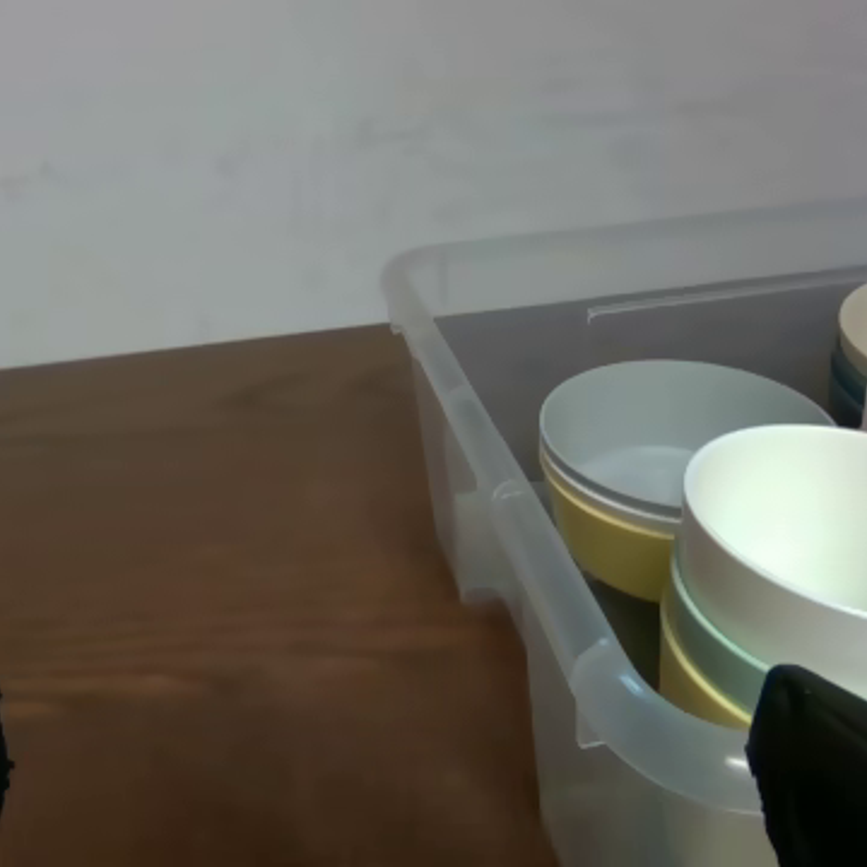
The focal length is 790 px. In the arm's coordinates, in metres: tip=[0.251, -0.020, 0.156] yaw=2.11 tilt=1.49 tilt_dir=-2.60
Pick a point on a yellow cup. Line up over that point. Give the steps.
Yellow cup: at (622, 552)
Spot straight below the gripper: below the picture
Offset right in the picture ≈ 0.094 m
Offset up in the picture ≈ 0.173 m
Picture right, in the arm's axes = (cos(yaw), sin(yaw)) = (cos(2.11), sin(2.11)) = (-0.513, 0.858)
Picture up, in the arm's axes = (-sin(yaw), cos(yaw)) = (-0.858, -0.513)
Move = offset right × picture right + offset up × picture up = 0.094 × (-0.513, 0.858) + 0.173 × (-0.858, -0.513) = (-0.197, -0.008) m
Target = tip + move = (0.251, -0.020) + (-0.197, -0.008) = (0.054, -0.028) m
Length of the move = √((-0.197)² + (-0.008)²) = 0.197 m
Lined up before the move (within 0.02 m)? 0.197 ≥ 0.02, so no
